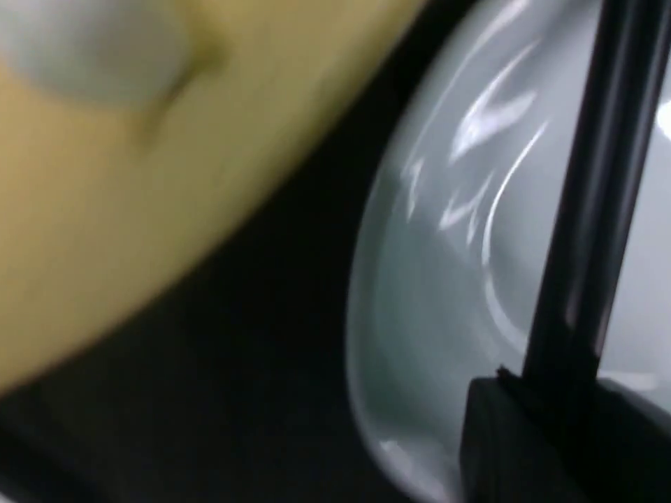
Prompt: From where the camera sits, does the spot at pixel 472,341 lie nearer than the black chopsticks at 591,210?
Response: No

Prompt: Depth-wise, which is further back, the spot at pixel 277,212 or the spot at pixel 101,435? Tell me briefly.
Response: The farther one is the spot at pixel 101,435.

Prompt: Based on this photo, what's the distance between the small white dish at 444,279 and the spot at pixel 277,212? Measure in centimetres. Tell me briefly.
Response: My estimate is 4 centimetres.

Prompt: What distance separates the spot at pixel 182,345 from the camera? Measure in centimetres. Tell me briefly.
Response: Looks like 16 centimetres.

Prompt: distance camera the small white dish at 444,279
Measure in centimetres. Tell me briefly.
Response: It's about 15 centimetres away.

